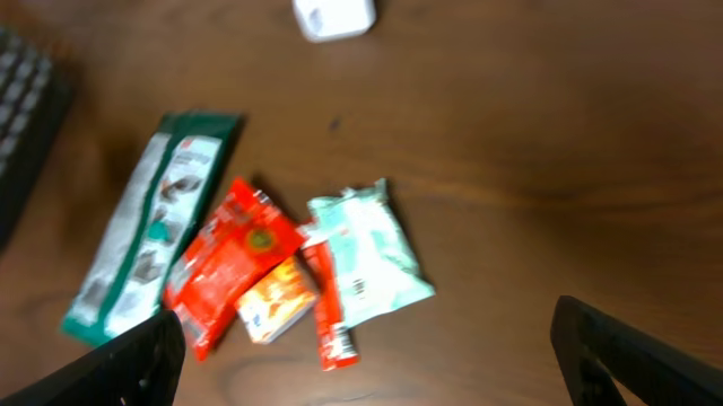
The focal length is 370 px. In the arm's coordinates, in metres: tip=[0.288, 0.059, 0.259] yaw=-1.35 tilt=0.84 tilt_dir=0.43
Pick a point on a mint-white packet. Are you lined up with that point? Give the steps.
Mint-white packet: pixel (367, 254)
Where the gripper would land if lowered vertically: (424, 346)
Error right in the image ≈ -0.047 m
Error up in the image ≈ 0.082 m
Image right, in the arm's axes = (cos(yaw), sin(yaw)) = (cos(-1.35), sin(-1.35)) = (0.219, -0.976)
Image up, in the arm's axes = (-sin(yaw), cos(yaw)) = (0.976, 0.219)
Move = error right * image right + error up * image up = -0.047 * (0.219, -0.976) + 0.082 * (0.976, 0.219) = (0.070, 0.064) m
New position = tip + move = (0.288, 0.059) + (0.070, 0.064) = (0.358, 0.123) m
Distance to move = sqrt(0.070^2 + 0.064^2) = 0.095 m
Lined up (within 0.02 m)? 0.095 >= 0.02, so no
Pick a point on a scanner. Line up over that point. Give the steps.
Scanner: pixel (333, 17)
Where the gripper would land if lowered vertically: (424, 346)
Error right in the image ≈ -0.084 m
Error up in the image ≈ 0.374 m
Image right, in the arm's axes = (cos(yaw), sin(yaw)) = (cos(-1.35), sin(-1.35)) = (0.219, -0.976)
Image up, in the arm's axes = (-sin(yaw), cos(yaw)) = (0.976, 0.219)
Move = error right * image right + error up * image up = -0.084 * (0.219, -0.976) + 0.374 * (0.976, 0.219) = (0.347, 0.164) m
New position = tip + move = (0.288, 0.059) + (0.347, 0.164) = (0.635, 0.223) m
Distance to move = sqrt(0.347^2 + 0.164^2) = 0.384 m
Already lined up (within 0.02 m)? 0.384 >= 0.02, so no
